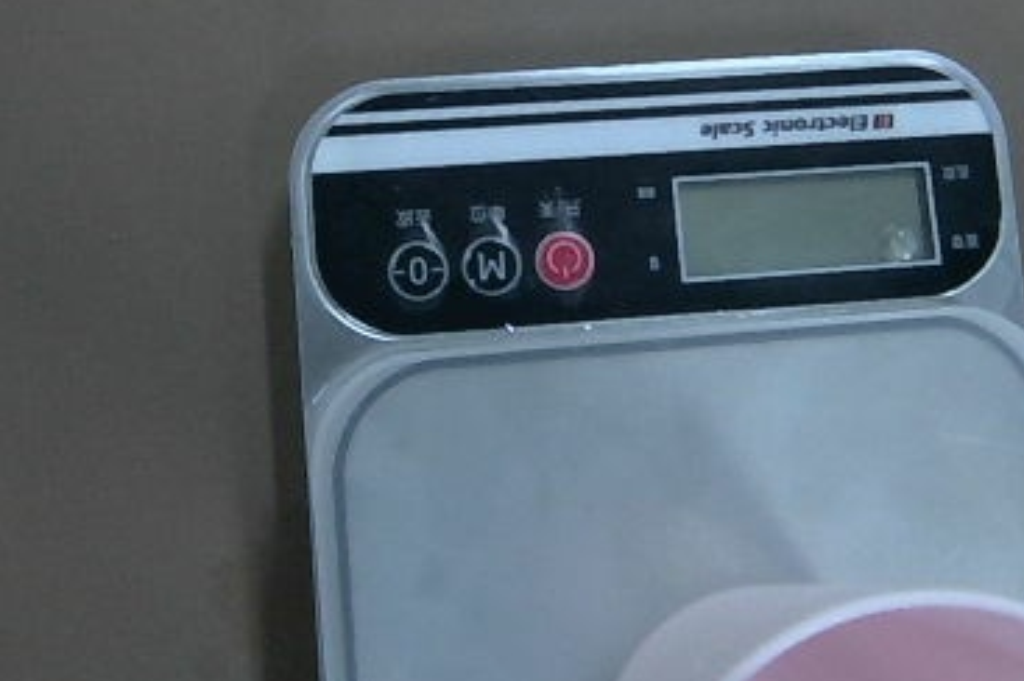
Q: Compared with the LCD display, is the red button on the right or the left in the picture?
[1] right
[2] left
A: 2
Q: Would the LCD display be too wide to fit between fingers spread 0.05m apart?
[1] Yes
[2] No
A: 2
